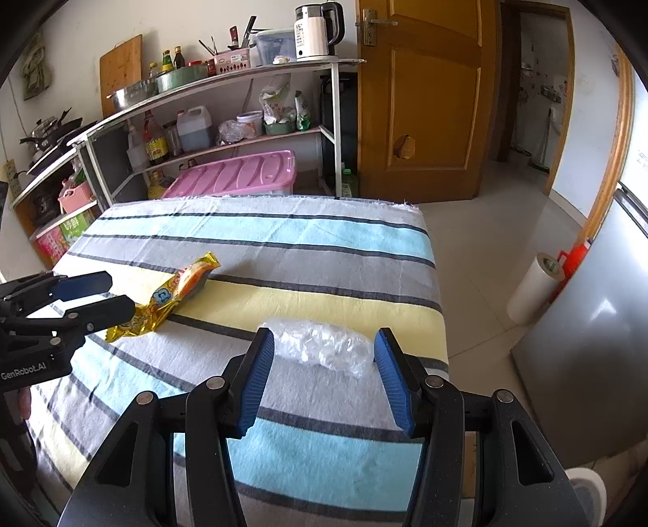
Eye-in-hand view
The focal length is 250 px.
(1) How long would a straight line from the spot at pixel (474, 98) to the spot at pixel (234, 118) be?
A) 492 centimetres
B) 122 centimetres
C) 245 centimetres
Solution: B
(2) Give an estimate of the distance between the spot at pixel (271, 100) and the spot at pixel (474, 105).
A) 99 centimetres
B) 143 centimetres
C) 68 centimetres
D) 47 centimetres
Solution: A
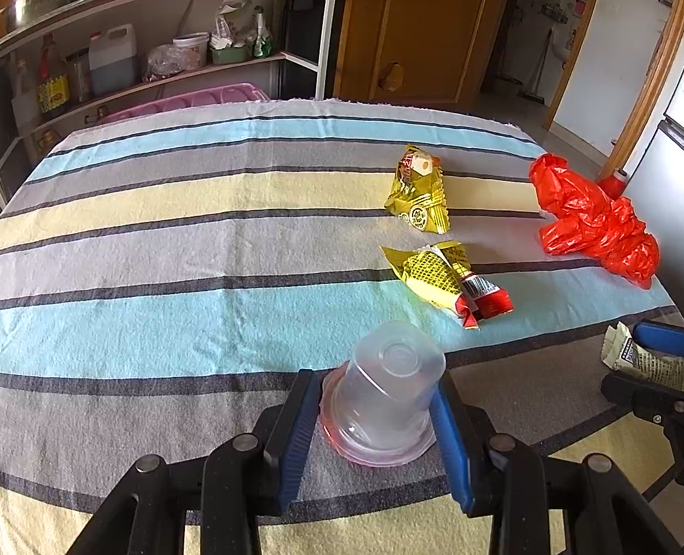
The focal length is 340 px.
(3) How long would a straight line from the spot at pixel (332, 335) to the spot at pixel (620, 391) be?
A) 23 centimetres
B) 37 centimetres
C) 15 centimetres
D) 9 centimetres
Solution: C
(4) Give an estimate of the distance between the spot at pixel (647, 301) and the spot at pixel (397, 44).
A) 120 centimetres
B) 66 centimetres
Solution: A
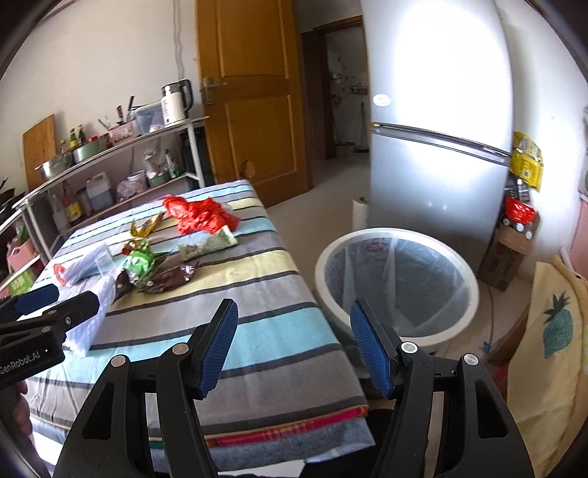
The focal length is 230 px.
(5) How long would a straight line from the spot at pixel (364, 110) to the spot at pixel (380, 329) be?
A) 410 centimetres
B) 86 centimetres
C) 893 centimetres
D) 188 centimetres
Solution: A
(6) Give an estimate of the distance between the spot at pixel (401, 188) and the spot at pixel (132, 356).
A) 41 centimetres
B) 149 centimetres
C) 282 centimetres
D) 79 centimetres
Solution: D
